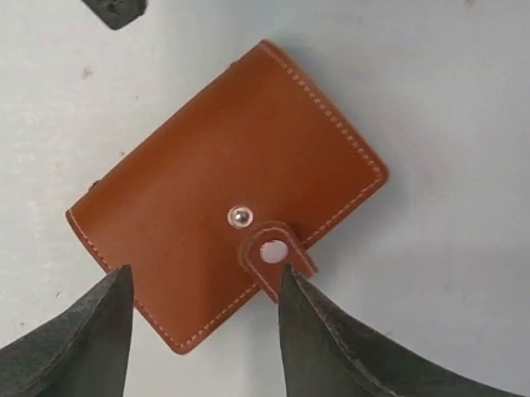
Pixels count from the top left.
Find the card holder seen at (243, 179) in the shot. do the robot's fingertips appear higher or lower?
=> lower
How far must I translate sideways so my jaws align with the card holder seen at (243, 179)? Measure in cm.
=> right: 1.5
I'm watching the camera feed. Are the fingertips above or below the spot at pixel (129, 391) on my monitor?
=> above
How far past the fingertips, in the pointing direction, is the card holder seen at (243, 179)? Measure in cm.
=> 6.1
